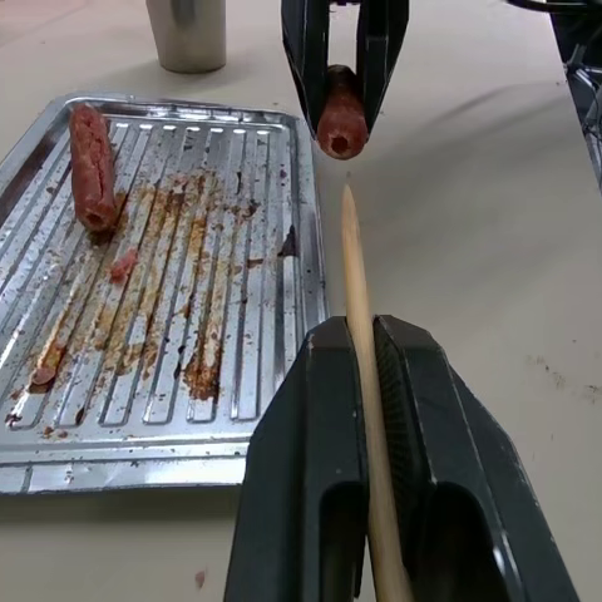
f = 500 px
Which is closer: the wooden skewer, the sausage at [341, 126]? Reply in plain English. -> Closer: the wooden skewer
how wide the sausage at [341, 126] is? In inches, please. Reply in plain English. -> I'd estimate 0.5 inches.
